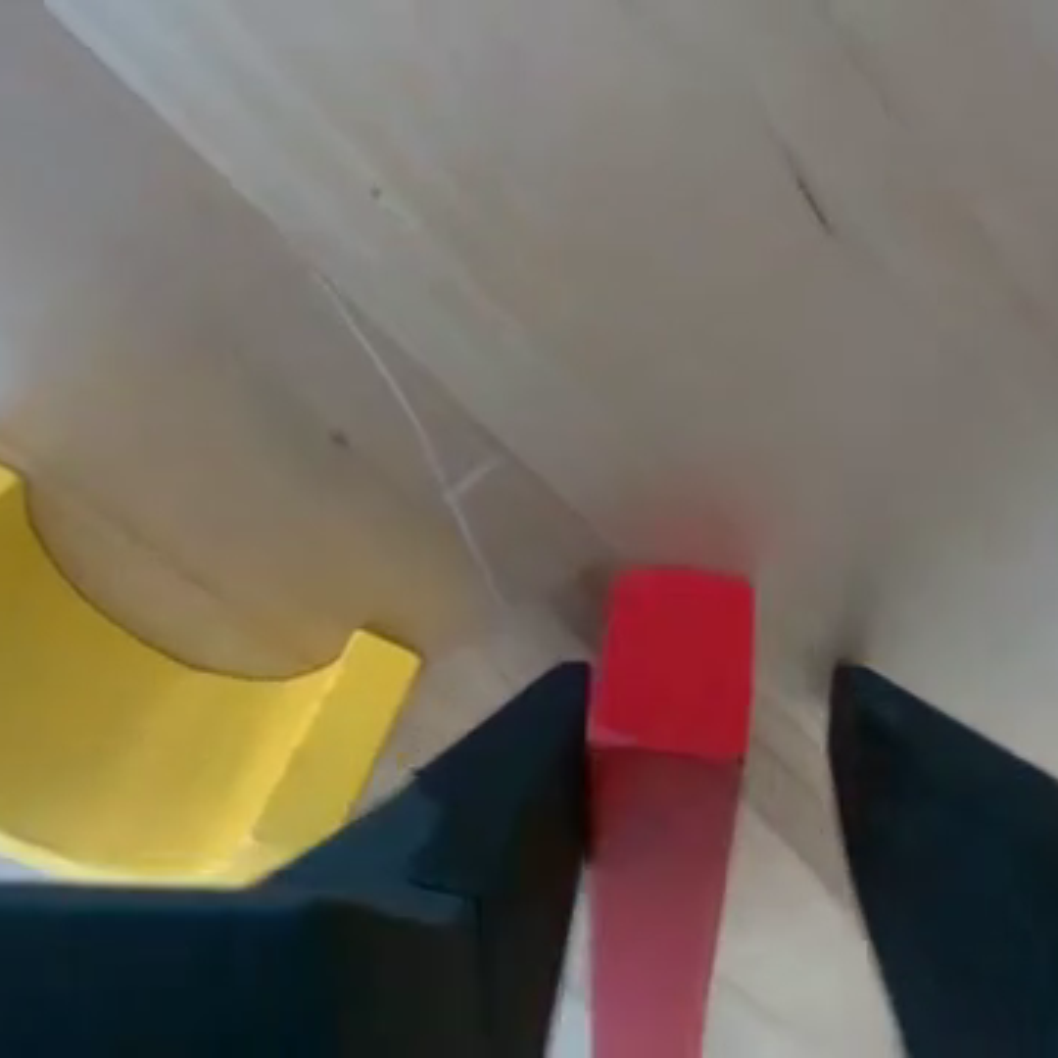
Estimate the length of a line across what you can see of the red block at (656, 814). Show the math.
True span ≈ 1.3 cm
Endpoints: (593, 809), (734, 821)
Apparent span = √((734 - 593)² + (821 - 809)²) = 142 px
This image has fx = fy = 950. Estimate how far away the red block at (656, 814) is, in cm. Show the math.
Distance from the camera = focal length · true span / apparent span = 950 · 1.3 / 142 = 8.7 cm
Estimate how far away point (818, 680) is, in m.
0.11
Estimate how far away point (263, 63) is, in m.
0.08
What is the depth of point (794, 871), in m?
0.13
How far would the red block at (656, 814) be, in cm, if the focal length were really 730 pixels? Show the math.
Distance from the camera = focal length · true span / apparent span = 730 · 1.3 / 142 = 6.7 cm
